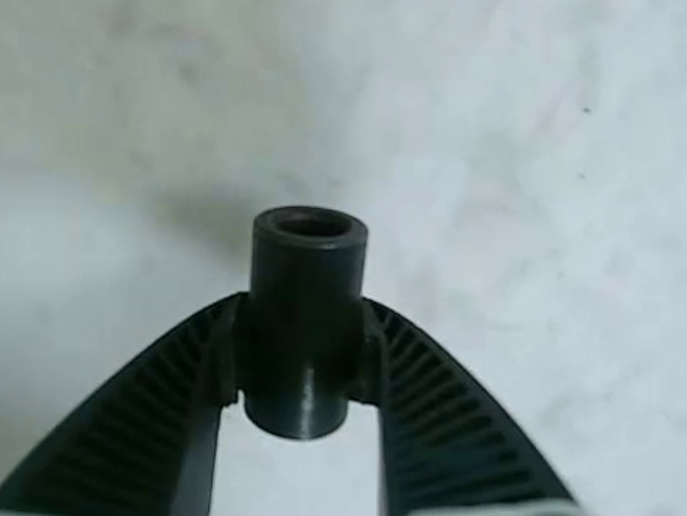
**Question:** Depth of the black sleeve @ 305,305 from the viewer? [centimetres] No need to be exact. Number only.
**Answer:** 11

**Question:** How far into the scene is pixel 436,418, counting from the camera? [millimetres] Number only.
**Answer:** 100

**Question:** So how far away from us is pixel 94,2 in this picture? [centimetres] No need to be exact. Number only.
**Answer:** 12

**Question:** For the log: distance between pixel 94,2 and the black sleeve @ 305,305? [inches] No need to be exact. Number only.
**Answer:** 3

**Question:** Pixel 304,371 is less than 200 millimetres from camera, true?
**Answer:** yep

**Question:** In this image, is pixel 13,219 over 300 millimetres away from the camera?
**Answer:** nope

